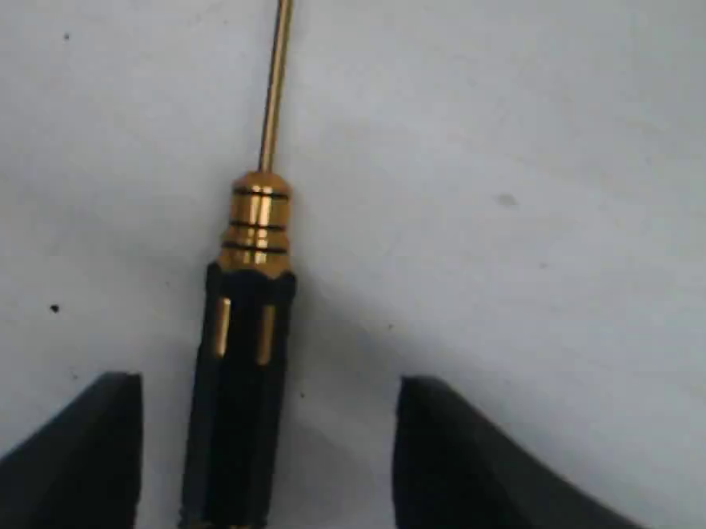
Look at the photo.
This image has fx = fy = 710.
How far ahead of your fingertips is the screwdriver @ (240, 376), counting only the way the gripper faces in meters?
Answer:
0.020m
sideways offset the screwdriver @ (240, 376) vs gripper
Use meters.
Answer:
left: 0.005m
